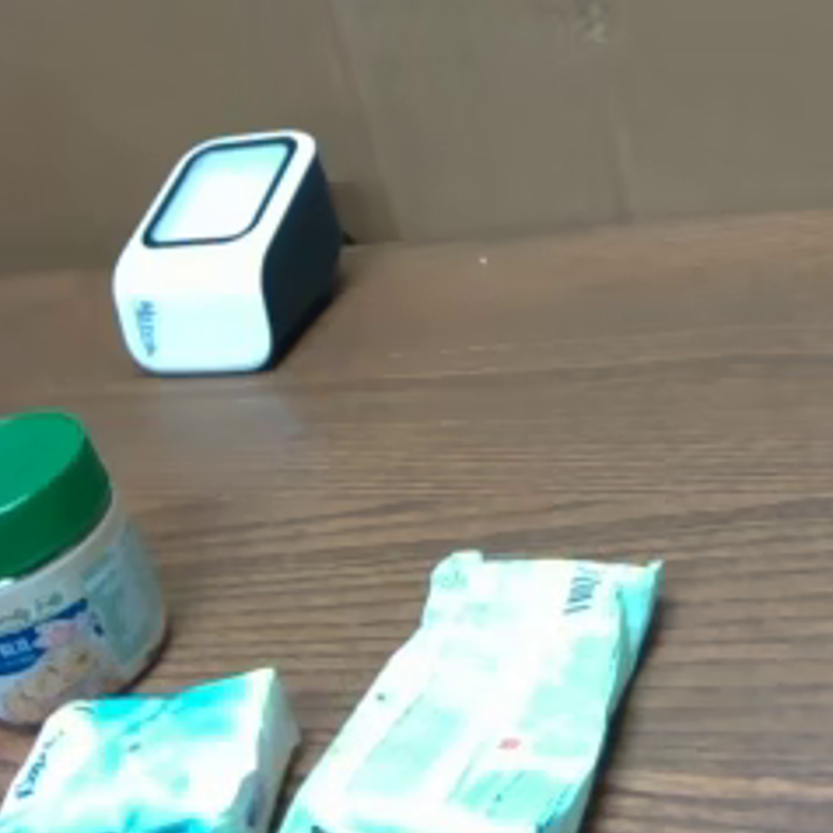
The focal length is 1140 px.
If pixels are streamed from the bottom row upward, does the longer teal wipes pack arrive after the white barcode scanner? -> No.
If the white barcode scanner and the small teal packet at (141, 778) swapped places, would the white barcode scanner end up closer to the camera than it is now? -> Yes.
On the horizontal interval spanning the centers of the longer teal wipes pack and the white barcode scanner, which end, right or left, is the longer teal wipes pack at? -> Right.
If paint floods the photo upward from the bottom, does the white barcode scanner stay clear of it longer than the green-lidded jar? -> Yes.
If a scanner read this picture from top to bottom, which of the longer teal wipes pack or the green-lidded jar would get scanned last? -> The longer teal wipes pack.
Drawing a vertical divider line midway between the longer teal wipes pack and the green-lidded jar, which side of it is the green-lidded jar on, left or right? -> Left.
